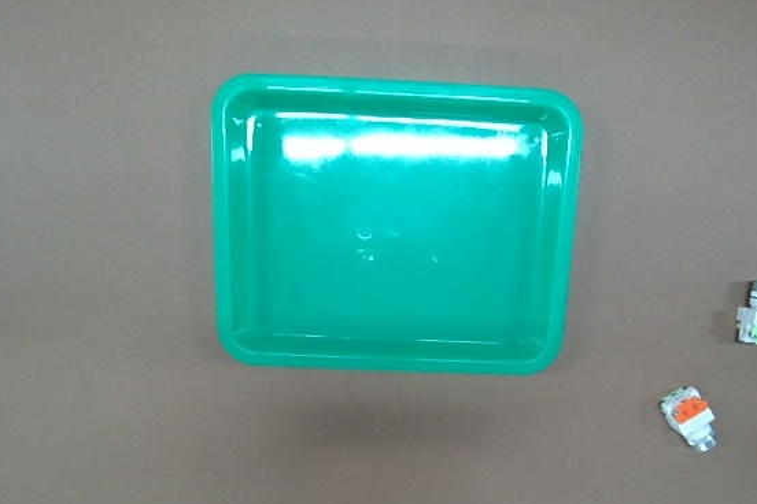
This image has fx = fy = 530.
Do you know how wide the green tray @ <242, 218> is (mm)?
330
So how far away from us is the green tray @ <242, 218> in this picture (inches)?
19.7
